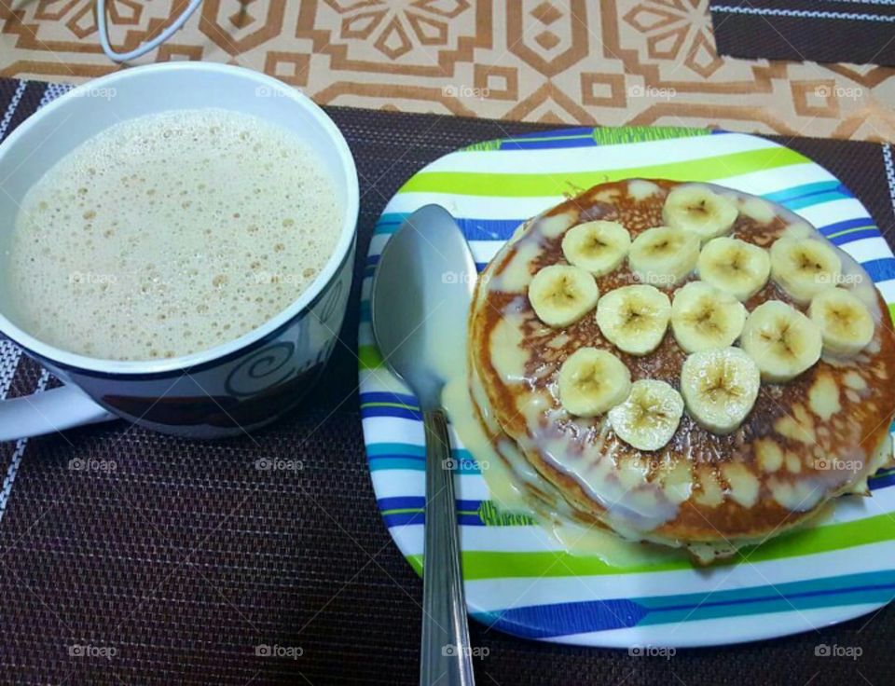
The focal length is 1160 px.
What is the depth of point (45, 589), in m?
0.38
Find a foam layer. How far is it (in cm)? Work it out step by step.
Pixel: (170, 235)
Endpoints: (10, 288), (332, 185)
Apparent span = sqrt((332 - 10)^2 + (288 - 185)^2) = 338 px
Real span ≈ 10.3 cm
Depth = focal length * real span / apparent span = 1160 * 10.3 / 338 = 35.3 cm
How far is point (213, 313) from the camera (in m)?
0.34
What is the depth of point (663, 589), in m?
0.37
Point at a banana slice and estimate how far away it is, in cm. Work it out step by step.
Pixel: (720, 388)
Endpoints: (716, 432), (722, 348)
Apparent span = sqrt((722 - 716)^2 + (432 - 348)^2) = 84 px
Real span ≈ 2.7 cm
Depth = focal length * real span / apparent span = 1160 * 2.7 / 84 = 37.3 cm
